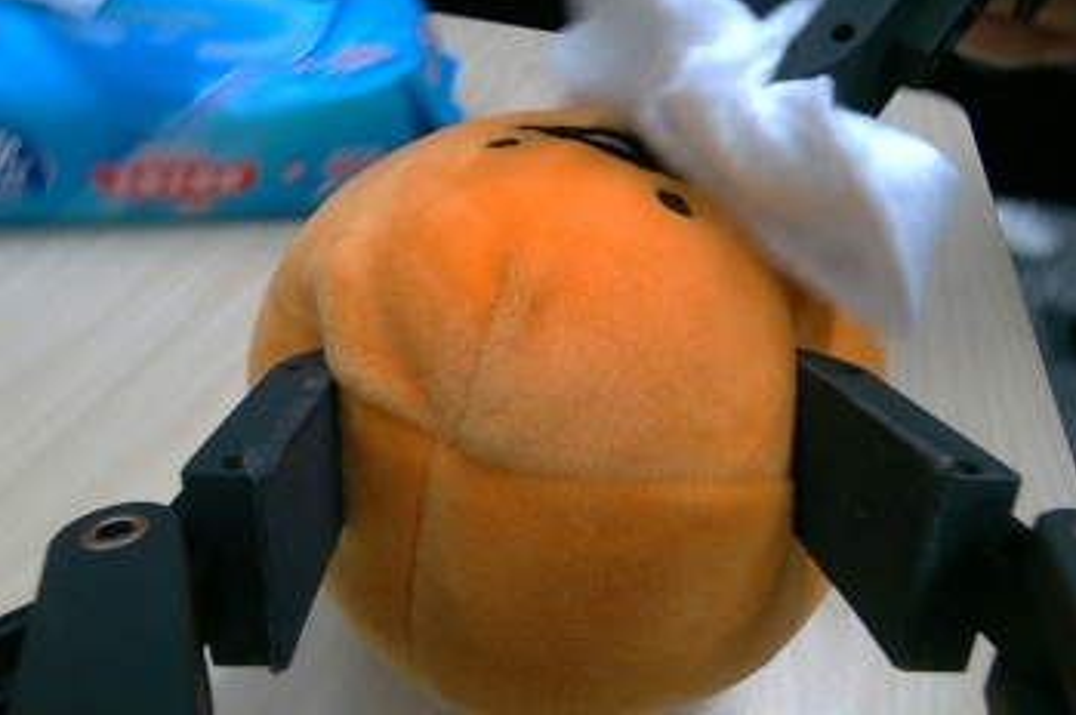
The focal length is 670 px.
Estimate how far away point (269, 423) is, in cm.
7.3
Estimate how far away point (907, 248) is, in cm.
8.7
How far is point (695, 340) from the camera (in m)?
0.078
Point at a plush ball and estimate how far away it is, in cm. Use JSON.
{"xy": [559, 325], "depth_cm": 7.6}
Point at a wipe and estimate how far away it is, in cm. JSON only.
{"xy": [840, 189], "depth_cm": 8.5}
